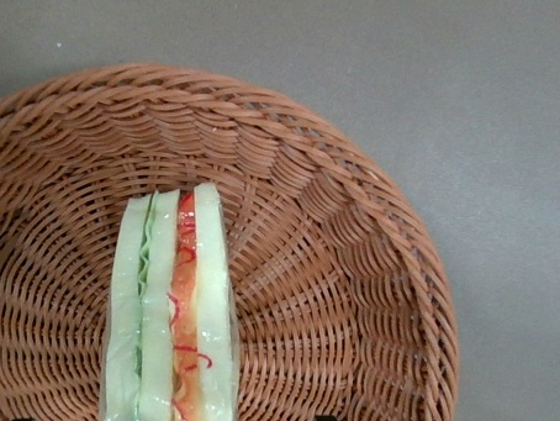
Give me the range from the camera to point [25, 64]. Around 0.252 meters
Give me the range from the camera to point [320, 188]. Around 0.229 meters
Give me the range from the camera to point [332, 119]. Around 0.265 meters
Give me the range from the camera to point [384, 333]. Around 0.254 meters
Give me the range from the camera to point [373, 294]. Around 0.250 meters
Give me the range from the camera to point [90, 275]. Around 0.252 meters
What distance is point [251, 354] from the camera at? Around 0.261 meters
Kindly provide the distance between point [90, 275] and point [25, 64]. Around 0.120 meters
